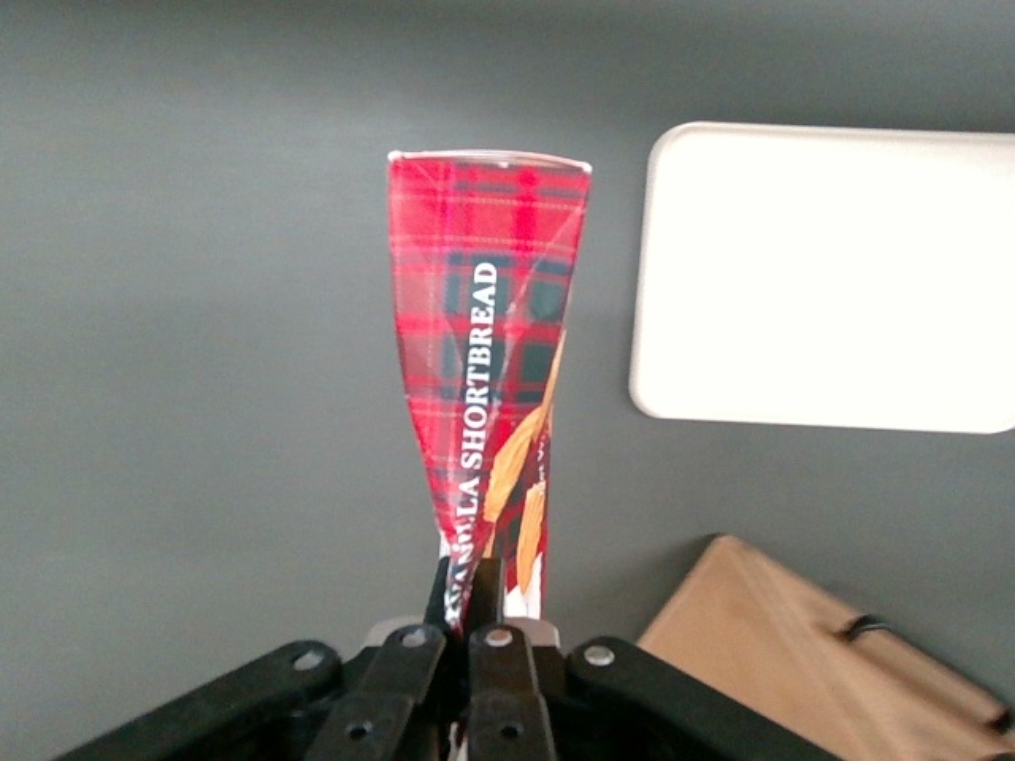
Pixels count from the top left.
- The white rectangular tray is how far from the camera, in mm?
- about 555 millimetres
